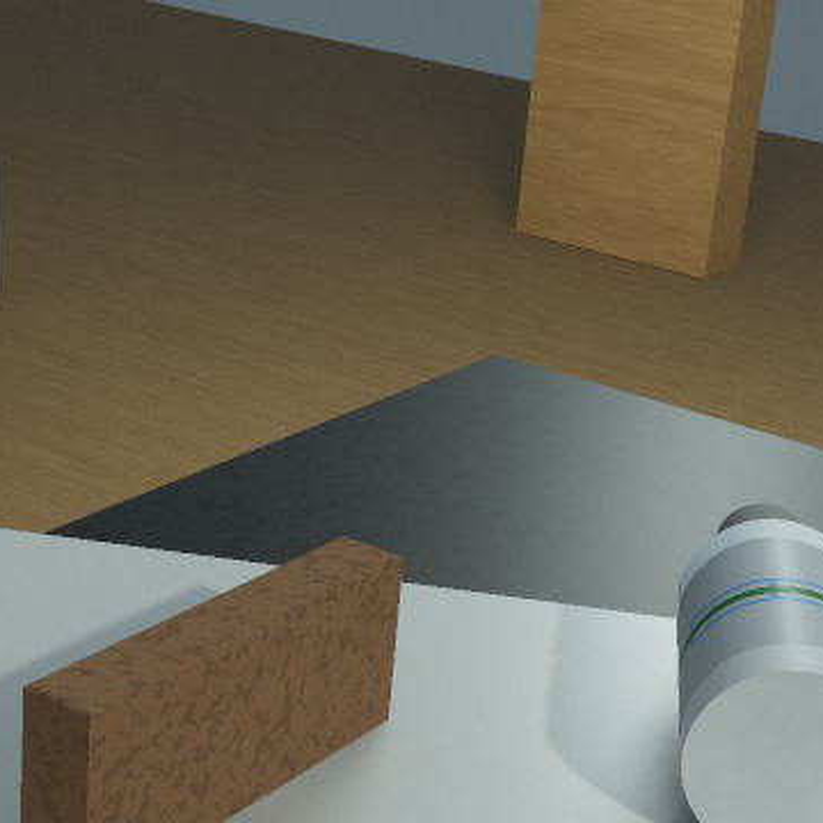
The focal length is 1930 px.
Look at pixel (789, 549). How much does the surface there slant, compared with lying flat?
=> around 2°
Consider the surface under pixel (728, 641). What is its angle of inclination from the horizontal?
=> around 40°
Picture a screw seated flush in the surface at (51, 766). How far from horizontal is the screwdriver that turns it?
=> around 0°
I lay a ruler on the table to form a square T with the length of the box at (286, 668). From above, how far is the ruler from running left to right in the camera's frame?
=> around 33°
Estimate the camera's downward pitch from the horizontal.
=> around 20°
